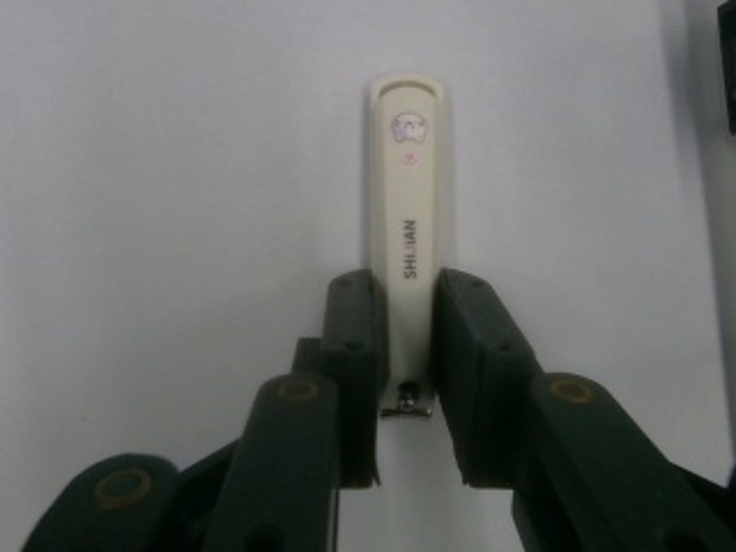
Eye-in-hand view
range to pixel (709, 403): 4.4in
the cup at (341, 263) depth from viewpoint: can't see any cup
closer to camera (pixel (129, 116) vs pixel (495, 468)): pixel (495, 468)
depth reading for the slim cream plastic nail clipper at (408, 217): 3.3in
